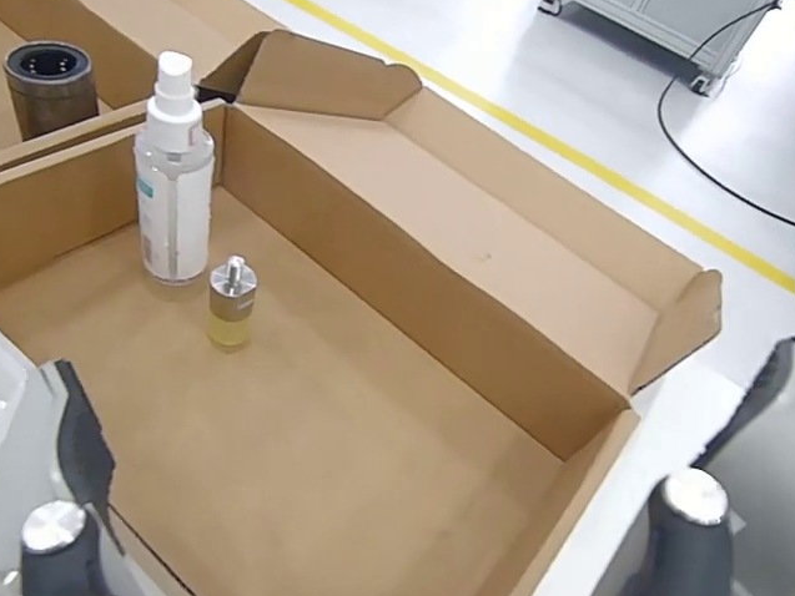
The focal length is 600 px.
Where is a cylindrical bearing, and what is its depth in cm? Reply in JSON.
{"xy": [48, 74], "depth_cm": 38.8}
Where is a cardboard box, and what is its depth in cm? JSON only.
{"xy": [363, 489], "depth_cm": 32.5}
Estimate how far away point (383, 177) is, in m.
0.428
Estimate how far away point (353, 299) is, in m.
0.408
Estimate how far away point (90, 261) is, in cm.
37.1
